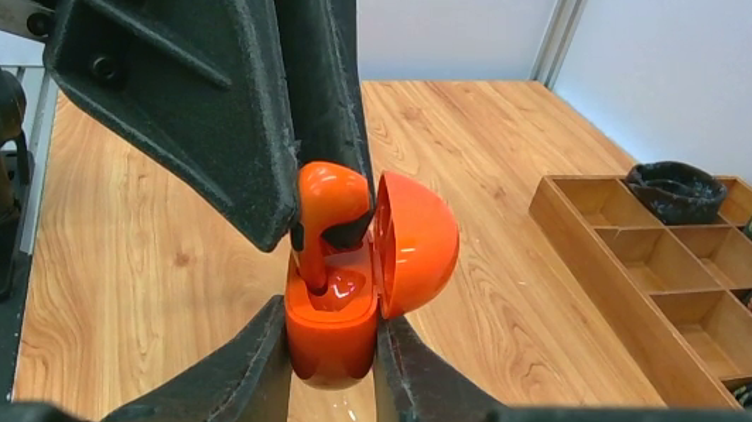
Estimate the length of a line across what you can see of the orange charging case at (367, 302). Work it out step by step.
Physical size ≈ 4.8 cm
Endpoints: (358, 379), (384, 173)
Size in the image = √((384 − 358)² + (379 − 173)²) = 208 px
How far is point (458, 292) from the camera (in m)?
0.487
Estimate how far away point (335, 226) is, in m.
0.119
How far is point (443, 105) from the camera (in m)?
0.780
